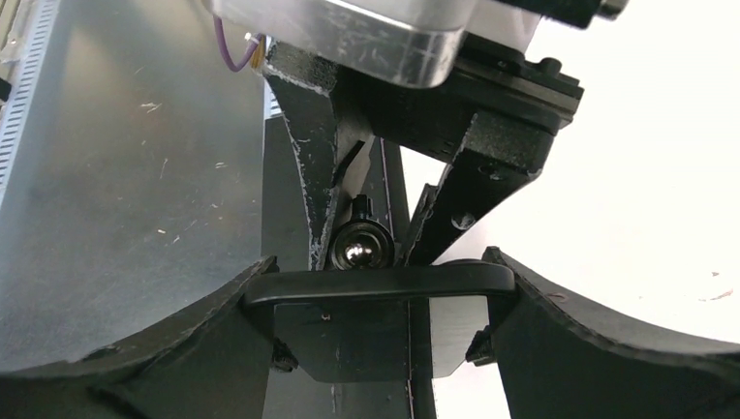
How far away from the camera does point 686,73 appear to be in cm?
38.6

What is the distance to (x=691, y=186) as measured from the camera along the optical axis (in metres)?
0.346

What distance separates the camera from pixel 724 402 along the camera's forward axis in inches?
1.81

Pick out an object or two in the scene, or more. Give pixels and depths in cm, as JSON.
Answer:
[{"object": "metal ledge", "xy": [119, 164], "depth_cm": 49.0}, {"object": "ball joint", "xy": [356, 250], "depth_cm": 17.9}, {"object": "phone", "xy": [381, 283], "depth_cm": 10.2}]

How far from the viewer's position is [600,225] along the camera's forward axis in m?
0.350

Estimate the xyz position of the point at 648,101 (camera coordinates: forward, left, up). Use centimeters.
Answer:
(38.3, -26.4, 10.3)

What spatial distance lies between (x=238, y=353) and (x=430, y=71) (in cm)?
8.2

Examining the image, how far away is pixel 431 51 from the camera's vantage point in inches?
2.50

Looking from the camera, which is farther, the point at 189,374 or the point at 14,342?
the point at 14,342

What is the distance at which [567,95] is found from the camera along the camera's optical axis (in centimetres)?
11.9

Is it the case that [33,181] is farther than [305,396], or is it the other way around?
[33,181]

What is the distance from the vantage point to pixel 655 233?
33.8 centimetres

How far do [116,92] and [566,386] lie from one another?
0.610 meters

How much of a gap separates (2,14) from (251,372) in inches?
32.38

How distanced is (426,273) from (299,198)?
0.329 meters

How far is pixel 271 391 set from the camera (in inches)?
13.99

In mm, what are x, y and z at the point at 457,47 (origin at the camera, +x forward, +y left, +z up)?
(66, -14, 26)

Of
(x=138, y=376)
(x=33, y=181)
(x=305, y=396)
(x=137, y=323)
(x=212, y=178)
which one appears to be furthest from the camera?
(x=33, y=181)
